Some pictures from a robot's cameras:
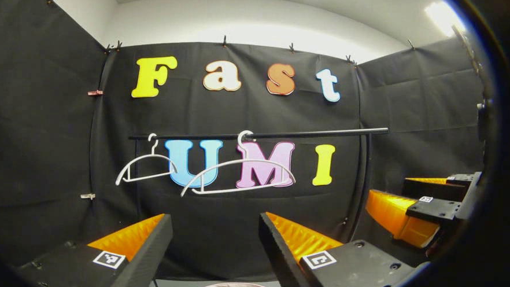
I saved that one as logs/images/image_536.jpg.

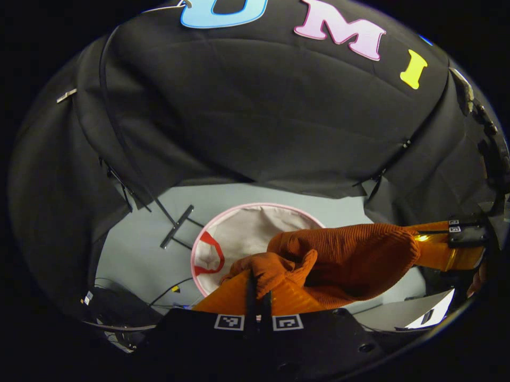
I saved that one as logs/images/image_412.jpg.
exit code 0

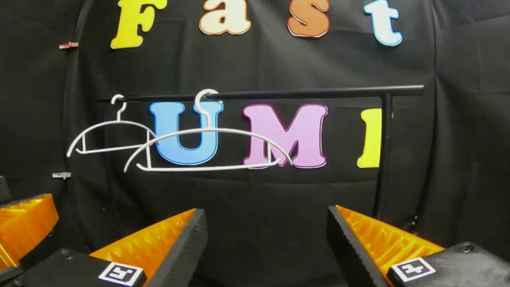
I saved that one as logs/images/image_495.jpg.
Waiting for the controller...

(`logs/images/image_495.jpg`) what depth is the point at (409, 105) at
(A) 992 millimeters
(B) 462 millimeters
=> A
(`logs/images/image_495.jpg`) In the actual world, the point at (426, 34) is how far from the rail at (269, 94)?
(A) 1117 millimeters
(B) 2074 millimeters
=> A
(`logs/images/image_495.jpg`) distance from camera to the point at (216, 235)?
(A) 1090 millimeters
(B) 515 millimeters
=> A
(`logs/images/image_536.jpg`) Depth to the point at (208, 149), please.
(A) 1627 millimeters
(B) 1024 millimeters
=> B
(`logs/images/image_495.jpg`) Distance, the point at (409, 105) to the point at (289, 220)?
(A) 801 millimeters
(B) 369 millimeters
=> A
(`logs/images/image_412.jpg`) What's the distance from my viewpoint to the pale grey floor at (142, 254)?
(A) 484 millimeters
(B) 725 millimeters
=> B
